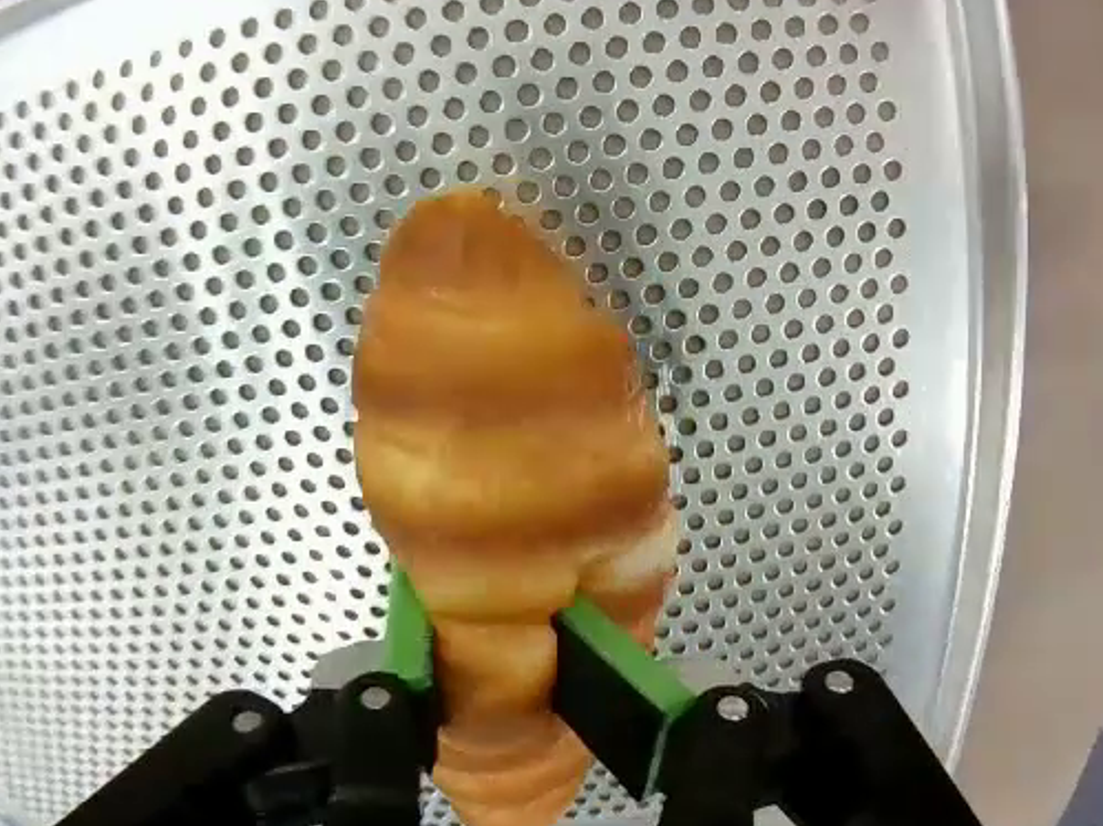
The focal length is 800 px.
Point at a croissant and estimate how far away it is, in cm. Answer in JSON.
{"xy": [509, 447], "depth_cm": 11.6}
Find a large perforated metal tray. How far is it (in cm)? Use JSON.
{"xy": [80, 237], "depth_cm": 18.0}
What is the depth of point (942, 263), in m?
0.174
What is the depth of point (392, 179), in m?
0.176
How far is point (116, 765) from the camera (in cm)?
25.2
